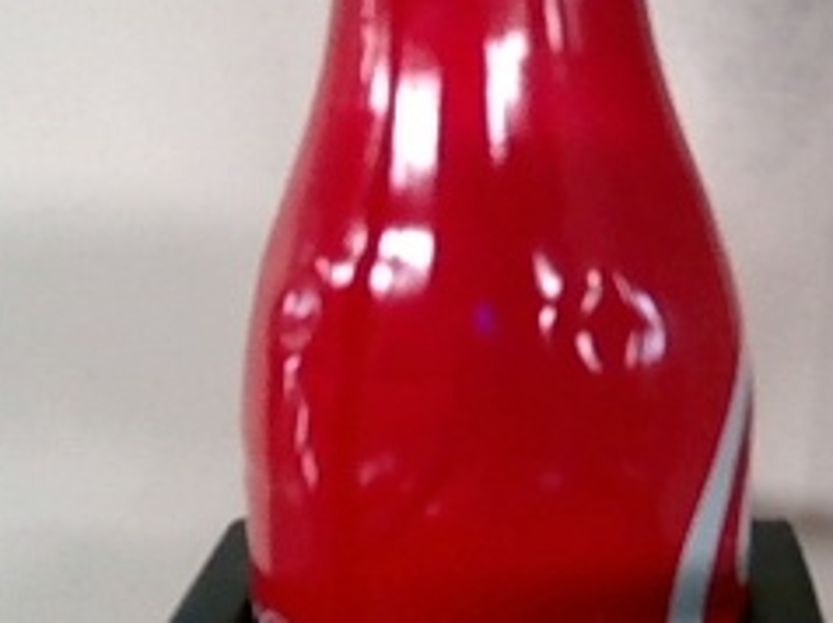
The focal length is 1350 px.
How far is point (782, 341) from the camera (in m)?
0.207
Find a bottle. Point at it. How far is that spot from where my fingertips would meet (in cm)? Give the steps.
Where the fingertips would meet: pixel (495, 587), depth ≈ 15.5 cm
Bottle: pixel (498, 383), depth ≈ 11.2 cm
Ahead = object depth - fingertip depth = 11.2 - 15.5 = -4.3 cm
Right of the fingertips ≈ 0.3 cm
Down from the fingertips ≈ -3.2 cm
Distance = sqrt(ahead^2 + right^2 + down^2) = sqrt((-4.3)^2 + 0.3^2 + (-3.2)^2) = 5.4 cm
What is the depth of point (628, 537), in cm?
11.6
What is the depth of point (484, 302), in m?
0.112
